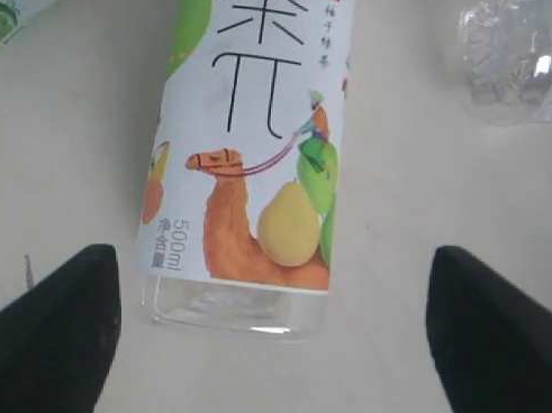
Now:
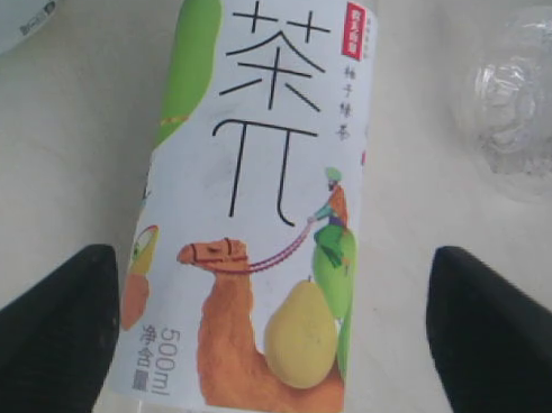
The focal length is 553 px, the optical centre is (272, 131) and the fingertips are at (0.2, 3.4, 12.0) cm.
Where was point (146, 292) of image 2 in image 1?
[161, 194]
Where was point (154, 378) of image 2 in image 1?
[169, 258]
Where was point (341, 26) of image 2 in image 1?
out of view
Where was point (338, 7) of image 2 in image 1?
out of view
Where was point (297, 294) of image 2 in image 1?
[284, 192]
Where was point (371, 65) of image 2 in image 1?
[352, 5]
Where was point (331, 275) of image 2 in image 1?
[313, 178]
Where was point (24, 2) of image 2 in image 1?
out of view
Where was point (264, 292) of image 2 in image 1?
[257, 191]
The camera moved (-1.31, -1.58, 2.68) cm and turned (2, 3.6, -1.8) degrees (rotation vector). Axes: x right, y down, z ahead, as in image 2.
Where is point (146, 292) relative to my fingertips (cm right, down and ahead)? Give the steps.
Match in image 1: (161, 194)
Lens distortion: small
Without the rotation = (161, 194) rotated by (-2, -3.6, 1.8) degrees = (121, 211)
Parallax in y = 211 - 292 = -81 px
Pixels from centre = 211 - 131 = 80 px
Depth = (focal length * move down - pixels from centre * move ahead) / parallax = (553 * (-1.58) - 80 * 2.68) / (-81) = (-873.74 - 214.4) / (-81) = -1088.14 / (-81) = 13.4 cm
Right of the camera = (x - centre x) * depth / focal length = (146 - 272) * 13.4 / 553 = -3.1 cm
Down from the camera = (y - centre y) * depth / focal length = (292 - 131) * 13.4 / 553 = 3.9 cm
Offset = (right, down, depth) - fingertips = (-3.1, 3.9, 13.4) - (0.2, 3.4, 12.0) = (-3.3, 0.5, 1.4) cm
Between the fingers? maybe
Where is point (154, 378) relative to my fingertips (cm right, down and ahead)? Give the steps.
Match in image 1: (169, 258)
Lens distortion: small
Without the rotation = (169, 258) rotated by (-2, -3.6, 1.8) degrees = (127, 277)
Parallax in y = 277 - 378 = -101 px
Pixels from centre = 277 - 131 = 146 px
Depth = (focal length * move down - pixels from centre * move ahead) / parallax = (553 * (-1.58) - 146 * 2.68) / (-101) = (-873.74 - 391.28) / (-101) = -1265.02 / (-101) = 12.5 cm
Right of the camera = (x - centre x) * depth / focal length = (154 - 272) * 12.5 / 553 = -2.7 cm
Down from the camera = (y - centre y) * depth / focal length = (378 - 131) * 12.5 / 553 = 5.6 cm
Offset = (right, down, depth) - fingertips = (-2.7, 5.6, 12.5) - (0.2, 3.4, 12.0) = (-2.9, 2.2, 0.5) cm
Between the fingers? no
